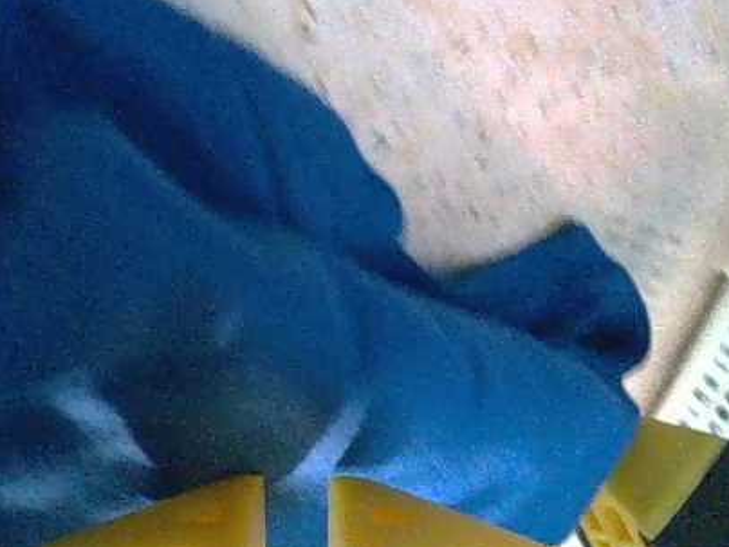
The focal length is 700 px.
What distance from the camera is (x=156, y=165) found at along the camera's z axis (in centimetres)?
9.4

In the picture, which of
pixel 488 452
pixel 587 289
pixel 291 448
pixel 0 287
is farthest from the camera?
pixel 587 289

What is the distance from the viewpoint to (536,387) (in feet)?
0.516

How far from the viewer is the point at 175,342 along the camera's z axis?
86mm

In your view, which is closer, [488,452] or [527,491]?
[488,452]

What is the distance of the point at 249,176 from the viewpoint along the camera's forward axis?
102mm

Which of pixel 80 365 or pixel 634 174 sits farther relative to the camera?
pixel 634 174

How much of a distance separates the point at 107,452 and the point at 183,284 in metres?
0.026

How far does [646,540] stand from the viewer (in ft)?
0.629

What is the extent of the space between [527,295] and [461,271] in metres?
0.027

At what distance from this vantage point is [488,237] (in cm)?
18.5

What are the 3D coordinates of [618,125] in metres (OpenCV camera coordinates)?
(0.071, -0.042, 0.206)

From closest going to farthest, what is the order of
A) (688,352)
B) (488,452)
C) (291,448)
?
(291,448) → (488,452) → (688,352)

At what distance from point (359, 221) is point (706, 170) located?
0.204 metres

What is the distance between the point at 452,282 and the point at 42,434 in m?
0.115

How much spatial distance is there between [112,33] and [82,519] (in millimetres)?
66

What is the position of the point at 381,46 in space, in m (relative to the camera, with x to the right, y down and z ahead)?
(0.003, -0.039, 0.121)

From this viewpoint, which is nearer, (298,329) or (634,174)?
(298,329)

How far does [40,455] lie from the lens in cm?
8.8

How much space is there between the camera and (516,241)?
0.649 feet

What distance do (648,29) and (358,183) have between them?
108 millimetres

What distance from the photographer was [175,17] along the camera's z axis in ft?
0.293

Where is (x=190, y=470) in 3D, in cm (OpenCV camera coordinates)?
(-2.4, 2.7, 9.6)
